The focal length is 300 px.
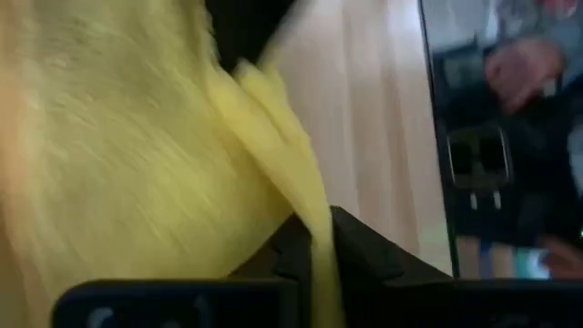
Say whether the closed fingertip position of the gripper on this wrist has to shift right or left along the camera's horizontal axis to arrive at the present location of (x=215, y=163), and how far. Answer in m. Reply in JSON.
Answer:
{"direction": "left", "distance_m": 0.038}

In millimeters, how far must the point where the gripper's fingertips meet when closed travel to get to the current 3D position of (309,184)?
13

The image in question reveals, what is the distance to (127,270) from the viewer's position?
0.09 metres

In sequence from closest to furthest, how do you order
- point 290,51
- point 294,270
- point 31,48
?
1. point 294,270
2. point 31,48
3. point 290,51

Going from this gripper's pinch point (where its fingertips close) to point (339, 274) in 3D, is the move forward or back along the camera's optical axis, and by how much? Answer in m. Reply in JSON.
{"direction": "back", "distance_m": 0.025}

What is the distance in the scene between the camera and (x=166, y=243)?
93 millimetres

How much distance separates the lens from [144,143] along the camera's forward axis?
9.4 cm

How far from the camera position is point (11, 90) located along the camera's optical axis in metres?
0.08

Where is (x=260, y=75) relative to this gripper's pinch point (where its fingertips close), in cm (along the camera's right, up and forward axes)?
(-2.4, 5.6, 0.8)

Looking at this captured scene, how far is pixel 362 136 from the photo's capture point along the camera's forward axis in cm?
19.3

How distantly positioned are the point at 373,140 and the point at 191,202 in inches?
5.46

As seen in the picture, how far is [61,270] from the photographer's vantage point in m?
0.08

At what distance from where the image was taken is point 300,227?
8.5 cm

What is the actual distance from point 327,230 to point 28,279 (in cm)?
8.1

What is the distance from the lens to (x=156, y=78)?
99 mm

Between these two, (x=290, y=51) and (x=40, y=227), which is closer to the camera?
(x=40, y=227)

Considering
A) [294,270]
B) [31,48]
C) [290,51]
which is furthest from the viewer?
[290,51]

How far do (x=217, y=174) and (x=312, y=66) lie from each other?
0.09 metres

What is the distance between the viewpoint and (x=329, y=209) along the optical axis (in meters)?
0.10

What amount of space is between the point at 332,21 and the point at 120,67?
0.452ft

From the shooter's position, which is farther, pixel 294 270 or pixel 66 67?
pixel 66 67

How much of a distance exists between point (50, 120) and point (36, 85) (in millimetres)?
10

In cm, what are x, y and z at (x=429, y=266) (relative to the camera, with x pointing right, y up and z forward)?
(2.9, -2.1, 6.3)

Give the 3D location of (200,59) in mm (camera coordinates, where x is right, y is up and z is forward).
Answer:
(-34, 39, 107)

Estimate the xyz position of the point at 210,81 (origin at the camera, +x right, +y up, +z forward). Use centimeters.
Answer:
(-3.0, 3.1, 10.8)

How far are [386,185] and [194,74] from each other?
0.15 metres

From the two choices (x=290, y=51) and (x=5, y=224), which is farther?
(x=290, y=51)
